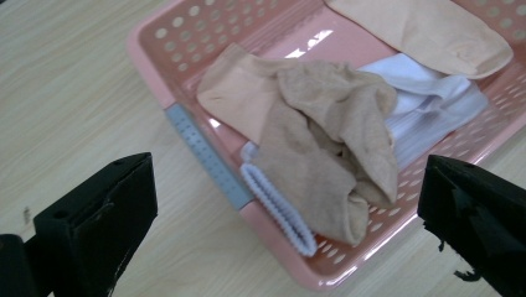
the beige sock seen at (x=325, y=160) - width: 109 millimeters
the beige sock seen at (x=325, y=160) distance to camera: 190 millimeters
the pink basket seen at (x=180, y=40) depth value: 218 millimeters
